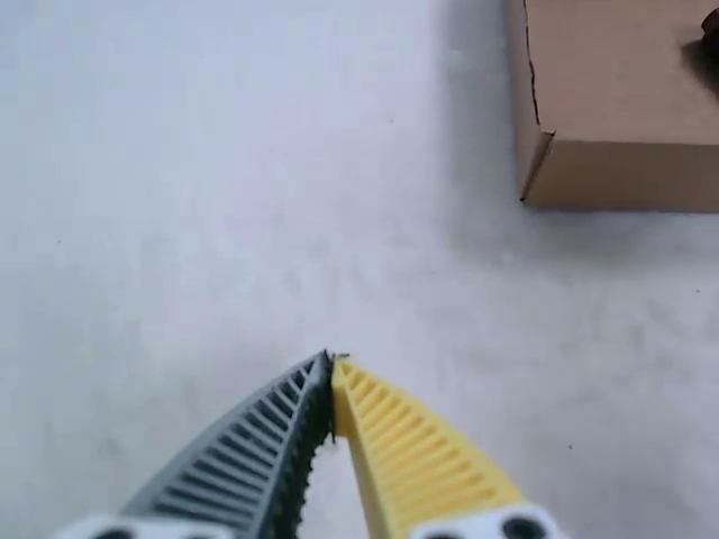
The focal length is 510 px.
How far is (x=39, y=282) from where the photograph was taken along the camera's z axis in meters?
0.204

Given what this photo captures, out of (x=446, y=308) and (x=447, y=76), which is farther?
(x=447, y=76)

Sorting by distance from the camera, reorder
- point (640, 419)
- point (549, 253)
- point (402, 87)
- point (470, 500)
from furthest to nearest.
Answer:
point (402, 87)
point (549, 253)
point (640, 419)
point (470, 500)

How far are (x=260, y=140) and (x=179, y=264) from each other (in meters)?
0.066

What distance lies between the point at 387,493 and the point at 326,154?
16.1 centimetres

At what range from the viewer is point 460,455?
0.314 ft

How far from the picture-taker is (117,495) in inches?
6.54

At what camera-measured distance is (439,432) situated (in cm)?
10.2

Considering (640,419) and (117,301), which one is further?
(117,301)

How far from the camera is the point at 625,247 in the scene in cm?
19.0

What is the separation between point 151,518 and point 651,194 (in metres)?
0.185

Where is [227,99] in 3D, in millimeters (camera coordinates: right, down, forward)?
(-63, -80, 239)

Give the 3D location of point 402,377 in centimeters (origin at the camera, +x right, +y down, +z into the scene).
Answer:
(1.4, 3.7, 17.5)

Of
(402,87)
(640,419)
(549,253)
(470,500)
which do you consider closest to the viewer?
(470,500)

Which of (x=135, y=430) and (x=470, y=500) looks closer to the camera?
(x=470, y=500)

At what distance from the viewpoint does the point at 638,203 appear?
0.623ft

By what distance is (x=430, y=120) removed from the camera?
0.224 m

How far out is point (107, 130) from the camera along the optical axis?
237mm

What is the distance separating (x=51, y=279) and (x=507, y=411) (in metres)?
0.181

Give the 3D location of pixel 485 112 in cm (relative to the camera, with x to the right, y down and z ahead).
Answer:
(5.5, -6.9, 22.3)

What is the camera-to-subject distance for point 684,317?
0.579 ft

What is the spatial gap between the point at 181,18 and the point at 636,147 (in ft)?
0.754

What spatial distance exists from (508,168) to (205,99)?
0.143m
